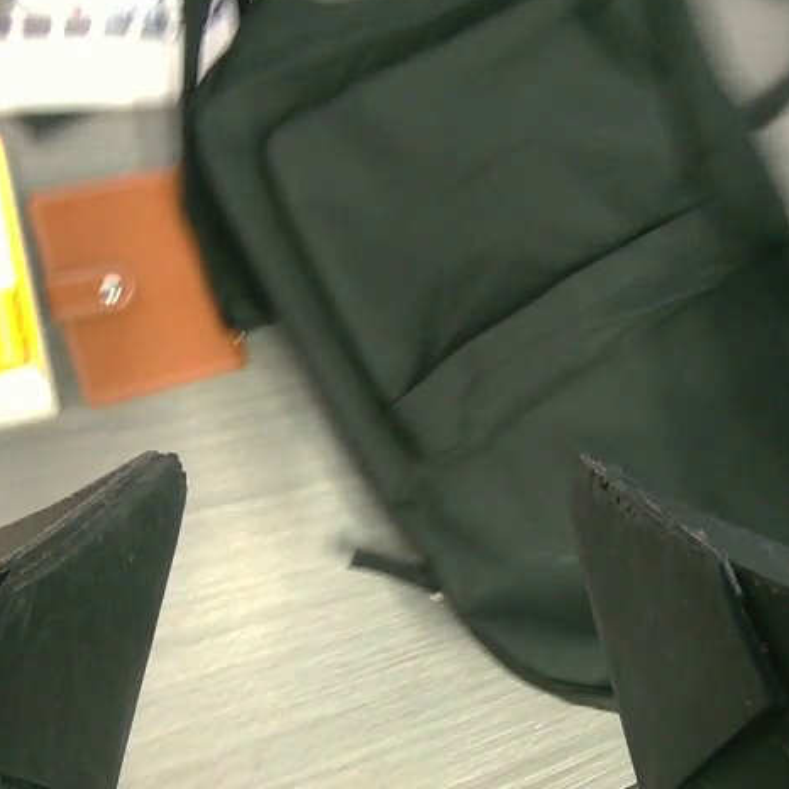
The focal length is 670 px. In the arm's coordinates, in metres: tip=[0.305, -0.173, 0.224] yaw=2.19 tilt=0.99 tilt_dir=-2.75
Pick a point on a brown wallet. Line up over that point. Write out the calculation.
Brown wallet: pixel (124, 273)
Where the gripper would land: (249, 452)
Gap right in the picture: about -0.063 m
Gap up in the picture: about 0.087 m
Picture right, in the arm's axes = (cos(yaw), sin(yaw)) = (cos(2.19), sin(2.19)) = (-0.580, 0.814)
Picture up, in the arm's axes = (-sin(yaw), cos(yaw)) = (-0.814, -0.580)
Move = gap right * picture right + gap up * picture up = -0.063 * (-0.580, 0.814) + 0.087 * (-0.814, -0.580) = (-0.034, -0.102) m
New position = tip + move = (0.305, -0.173) + (-0.034, -0.102) = (0.271, -0.275) m
Distance to move = sqrt((-0.034)^2 + (-0.102)^2) = 0.108 m
Lined up before moving (within 0.02 m)? 0.108 >= 0.02, so no
